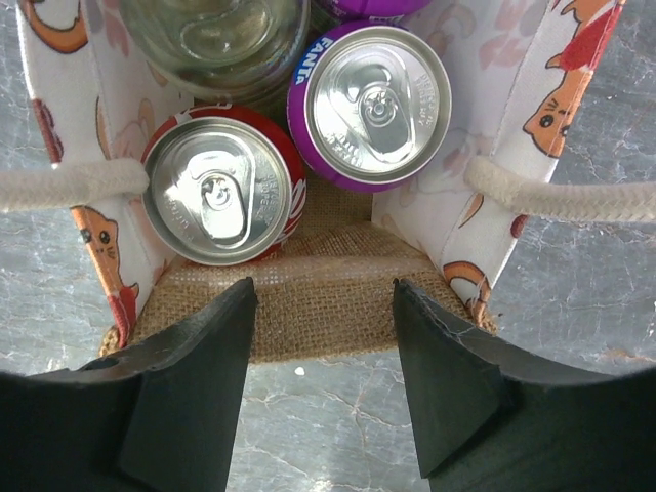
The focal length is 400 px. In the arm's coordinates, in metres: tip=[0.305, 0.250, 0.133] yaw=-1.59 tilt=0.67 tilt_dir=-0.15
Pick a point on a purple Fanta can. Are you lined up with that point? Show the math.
Purple Fanta can: at (370, 96)
Where the gripper would land, going straight down: (320, 284)
Error right in the picture ≈ 0.020 m
Error up in the picture ≈ 0.071 m
Picture right, in the arm's axes = (cos(yaw), sin(yaw)) = (cos(-1.59), sin(-1.59)) = (-0.019, -1.000)
Picture up, in the arm's axes = (-sin(yaw), cos(yaw)) = (1.000, -0.019)
Move = error right · picture right + error up · picture up = 0.020 · (-0.019, -1.000) + 0.071 · (1.000, -0.019) = (0.071, -0.021) m
New position = tip + move = (0.305, 0.250) + (0.071, -0.021) = (0.376, 0.229) m
Length of the move = √(0.071² + (-0.021)²) = 0.074 m
Lined up (within 0.02 m)? 0.074 ≥ 0.02, so no
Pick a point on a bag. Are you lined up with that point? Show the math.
Bag: at (520, 58)
Where the gripper would land, going straight down: (320, 284)
Error right in the picture ≈ 0.075 m
Error up in the picture ≈ 0.085 m
Picture right, in the arm's axes = (cos(yaw), sin(yaw)) = (cos(-1.59), sin(-1.59)) = (-0.019, -1.000)
Picture up, in the arm's axes = (-sin(yaw), cos(yaw)) = (1.000, -0.019)
Move = error right · picture right + error up · picture up = 0.075 · (-0.019, -1.000) + 0.085 · (1.000, -0.019) = (0.084, -0.077) m
New position = tip + move = (0.305, 0.250) + (0.084, -0.077) = (0.389, 0.173) m
Length of the move = √(0.084² + (-0.077)²) = 0.114 m
Lined up (within 0.02 m)? 0.114 ≥ 0.02, so no
